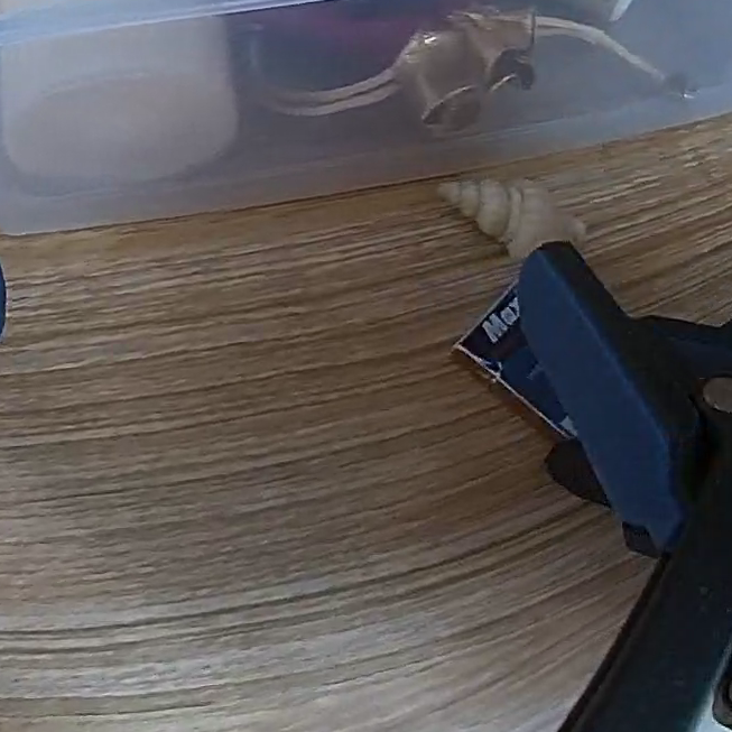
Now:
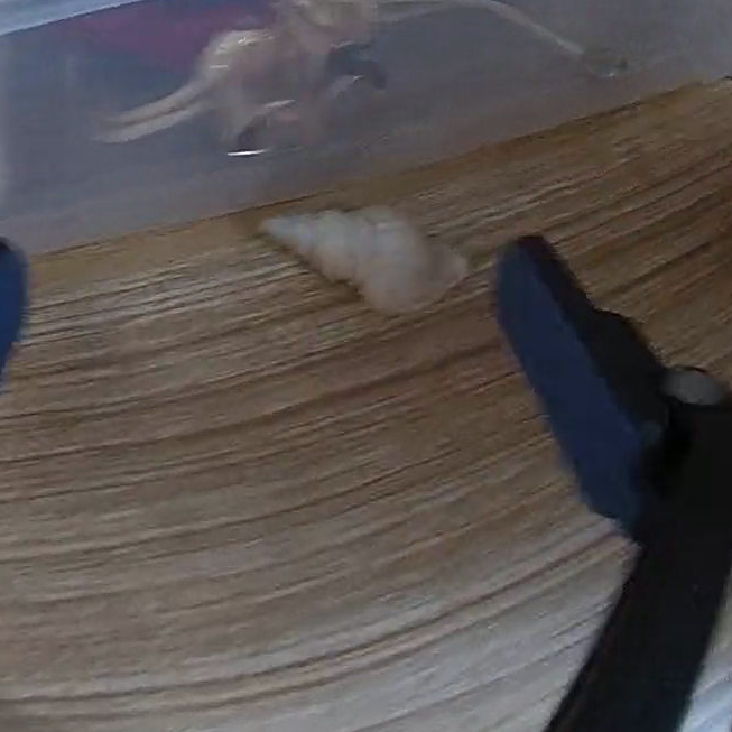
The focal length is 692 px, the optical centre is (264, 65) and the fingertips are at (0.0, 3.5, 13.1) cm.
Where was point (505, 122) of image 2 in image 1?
[606, 126]
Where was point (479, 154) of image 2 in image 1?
[583, 152]
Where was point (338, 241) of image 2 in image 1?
[495, 206]
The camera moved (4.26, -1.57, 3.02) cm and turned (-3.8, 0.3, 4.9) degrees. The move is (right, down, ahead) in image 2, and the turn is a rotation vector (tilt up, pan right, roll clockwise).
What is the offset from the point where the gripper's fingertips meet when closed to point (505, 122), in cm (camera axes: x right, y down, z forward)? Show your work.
Match in image 1: (606, 126)
Lens distortion: too large to triangulate
Estimated depth: about 14.5 cm
Right of the camera: about 5.3 cm
Down from the camera: about 1.2 cm
From the fingertips = (right, down, depth) - fingertips = (5.3, 1.2, 14.5) - (0.0, 3.5, 13.1) = (5.3, -2.3, 1.4) cm
If I closed now, would that point be between the fingertips? no
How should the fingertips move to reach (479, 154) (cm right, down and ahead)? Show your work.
Match in image 1: (583, 152)
Lens distortion: too large to triangulate
Estimated depth: about 15.1 cm
Right of the camera: about 4.9 cm
Down from the camera: about 2.0 cm
From the fingertips = (right, down, depth) - fingertips = (4.9, 2.0, 15.1) - (0.0, 3.5, 13.1) = (4.9, -1.5, 2.0) cm
If I closed now, would that point be between the fingertips? no
